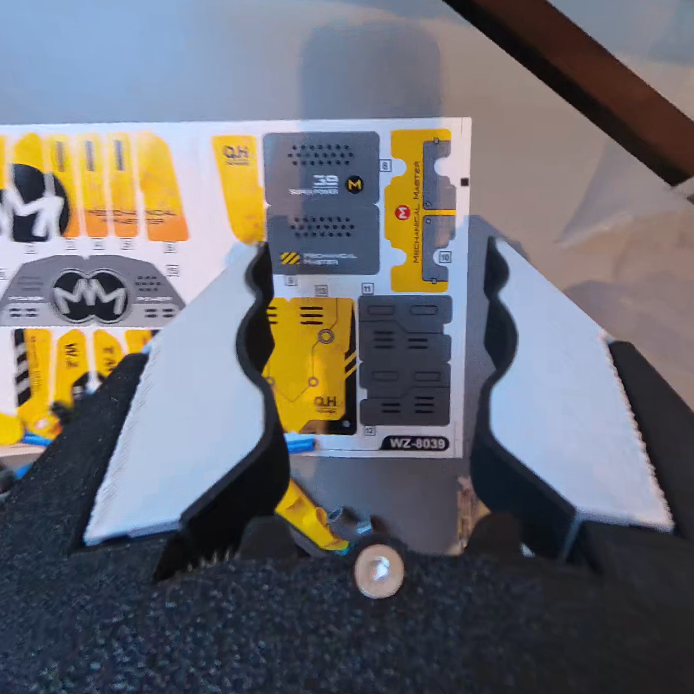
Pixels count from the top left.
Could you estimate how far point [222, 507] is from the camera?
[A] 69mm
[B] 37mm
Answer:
[A] 69mm
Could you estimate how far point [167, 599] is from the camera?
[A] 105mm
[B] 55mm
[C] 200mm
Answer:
[B] 55mm
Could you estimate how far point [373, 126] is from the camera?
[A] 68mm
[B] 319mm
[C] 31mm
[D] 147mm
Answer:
[D] 147mm
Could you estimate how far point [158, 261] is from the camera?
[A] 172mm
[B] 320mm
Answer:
[A] 172mm
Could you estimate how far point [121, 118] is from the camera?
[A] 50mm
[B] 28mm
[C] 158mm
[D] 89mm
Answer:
[C] 158mm
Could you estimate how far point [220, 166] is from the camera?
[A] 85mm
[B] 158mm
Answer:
[B] 158mm
